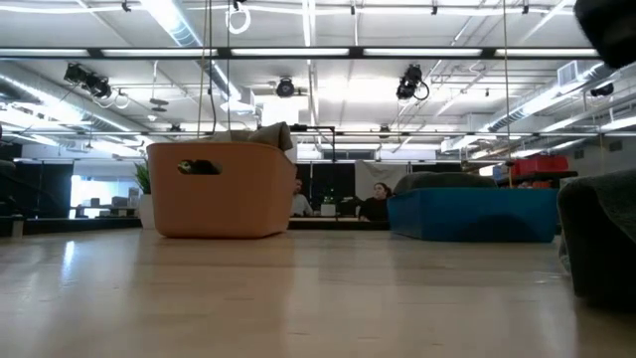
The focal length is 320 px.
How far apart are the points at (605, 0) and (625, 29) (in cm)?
4.8
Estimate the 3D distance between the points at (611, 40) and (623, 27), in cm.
0.8
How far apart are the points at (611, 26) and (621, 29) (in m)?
0.022
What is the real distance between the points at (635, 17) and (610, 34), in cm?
1.2
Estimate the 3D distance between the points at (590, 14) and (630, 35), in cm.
5.1
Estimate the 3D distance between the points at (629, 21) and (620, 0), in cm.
1.2
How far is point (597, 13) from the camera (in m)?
0.178
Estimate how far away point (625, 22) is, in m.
0.174
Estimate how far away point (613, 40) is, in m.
0.196
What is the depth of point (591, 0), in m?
0.161
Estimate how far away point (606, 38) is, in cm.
17.7
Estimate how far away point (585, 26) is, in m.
0.173
